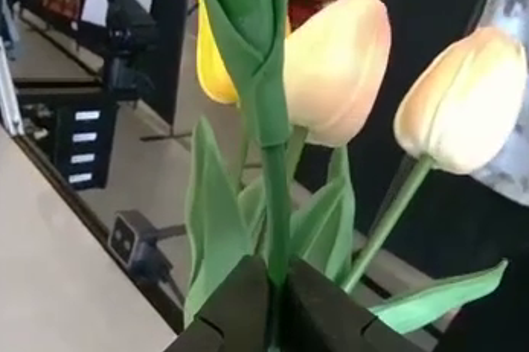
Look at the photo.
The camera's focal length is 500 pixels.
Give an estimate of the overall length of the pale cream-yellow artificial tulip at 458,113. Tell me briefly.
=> About 4.4 centimetres, I think.
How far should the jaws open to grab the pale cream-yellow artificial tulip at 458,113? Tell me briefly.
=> Maybe 3.1 centimetres.
